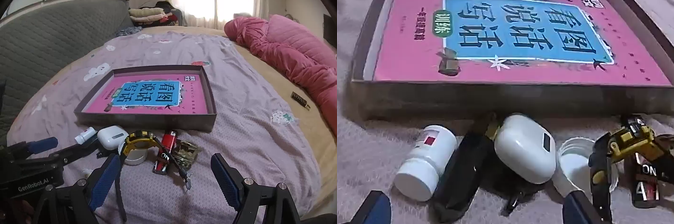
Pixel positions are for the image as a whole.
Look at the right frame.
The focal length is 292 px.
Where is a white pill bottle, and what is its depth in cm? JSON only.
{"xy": [425, 162], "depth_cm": 17.1}
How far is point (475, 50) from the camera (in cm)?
25.7
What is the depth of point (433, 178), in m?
0.169
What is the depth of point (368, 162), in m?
0.183
